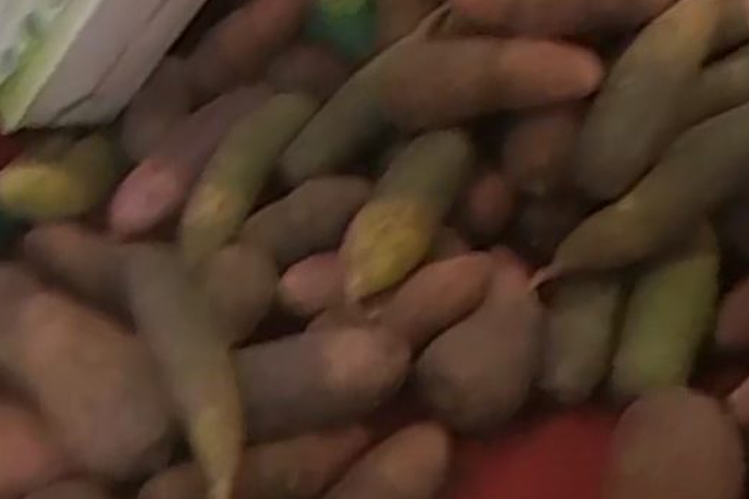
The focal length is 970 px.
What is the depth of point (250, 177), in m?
0.850
